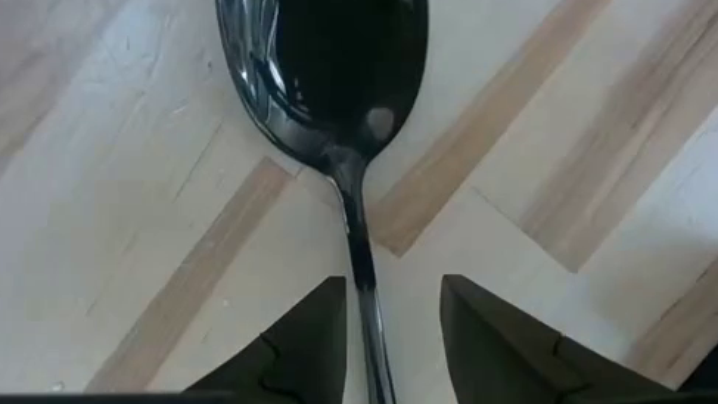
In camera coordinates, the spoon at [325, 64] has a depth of 10.5 cm.
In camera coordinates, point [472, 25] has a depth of 11.5 cm.
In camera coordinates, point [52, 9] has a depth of 10.2 cm.
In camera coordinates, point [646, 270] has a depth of 13.4 cm.
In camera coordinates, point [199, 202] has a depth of 11.3 cm.
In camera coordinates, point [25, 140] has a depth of 10.5 cm.
